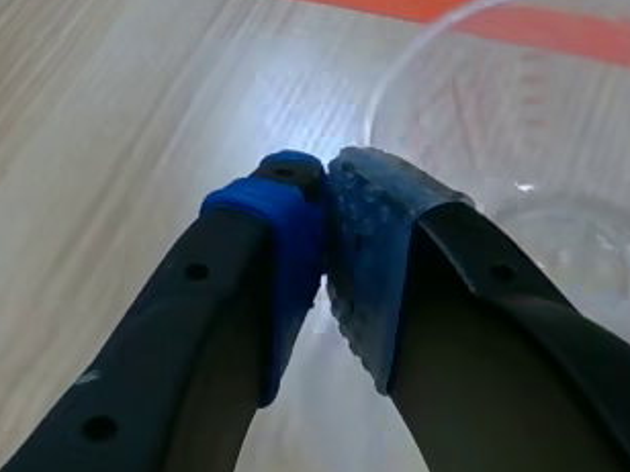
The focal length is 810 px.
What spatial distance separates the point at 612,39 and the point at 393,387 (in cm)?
24.2

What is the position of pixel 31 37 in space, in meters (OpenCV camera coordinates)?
(-0.141, -0.099, 0.385)

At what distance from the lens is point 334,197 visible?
0.107 meters

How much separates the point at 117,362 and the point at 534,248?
21.9 centimetres

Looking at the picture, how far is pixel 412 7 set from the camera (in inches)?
13.15

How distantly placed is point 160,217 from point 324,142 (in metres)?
0.071

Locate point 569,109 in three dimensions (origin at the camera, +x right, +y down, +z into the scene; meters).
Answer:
(0.092, -0.046, 0.295)

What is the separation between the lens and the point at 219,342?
80mm

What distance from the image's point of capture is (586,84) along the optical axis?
29.7cm

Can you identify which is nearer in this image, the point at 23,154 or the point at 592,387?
the point at 592,387

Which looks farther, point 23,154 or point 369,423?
point 23,154

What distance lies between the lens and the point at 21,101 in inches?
14.41

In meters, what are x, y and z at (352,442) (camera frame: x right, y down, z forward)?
(0.011, 0.064, 0.260)

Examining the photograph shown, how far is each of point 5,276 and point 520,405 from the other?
28.5 centimetres

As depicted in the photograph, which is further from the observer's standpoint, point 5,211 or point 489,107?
point 5,211

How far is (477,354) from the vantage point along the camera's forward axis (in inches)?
3.28

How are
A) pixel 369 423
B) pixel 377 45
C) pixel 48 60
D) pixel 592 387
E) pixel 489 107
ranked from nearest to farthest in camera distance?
1. pixel 592 387
2. pixel 369 423
3. pixel 489 107
4. pixel 377 45
5. pixel 48 60

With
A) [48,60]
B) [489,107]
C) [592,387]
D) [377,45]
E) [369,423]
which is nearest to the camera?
[592,387]

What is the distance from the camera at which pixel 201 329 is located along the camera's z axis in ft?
0.257

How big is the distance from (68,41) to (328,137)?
0.150m

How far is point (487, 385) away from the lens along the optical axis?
0.269 feet

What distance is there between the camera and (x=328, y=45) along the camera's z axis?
0.336m
